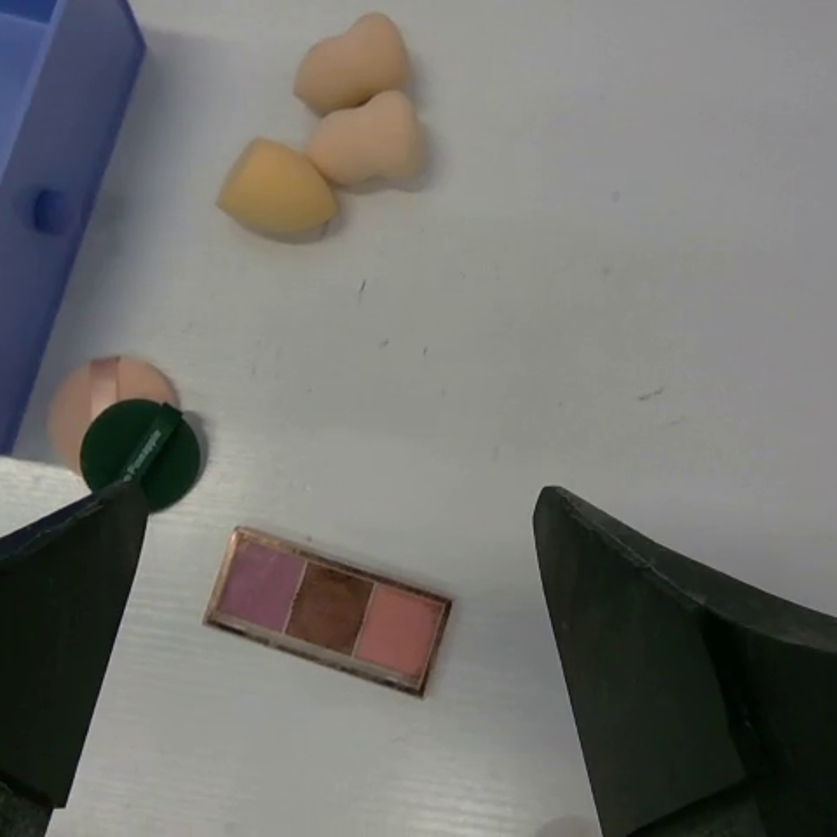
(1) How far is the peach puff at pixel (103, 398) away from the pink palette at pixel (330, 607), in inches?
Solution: 5.6 in
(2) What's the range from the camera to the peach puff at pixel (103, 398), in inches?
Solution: 12.5 in
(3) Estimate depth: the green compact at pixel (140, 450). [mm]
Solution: 302 mm
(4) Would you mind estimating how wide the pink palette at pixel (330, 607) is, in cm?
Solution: 4.5 cm
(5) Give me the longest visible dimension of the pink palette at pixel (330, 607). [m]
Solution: 0.103 m
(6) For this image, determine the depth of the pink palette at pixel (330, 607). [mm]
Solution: 306 mm
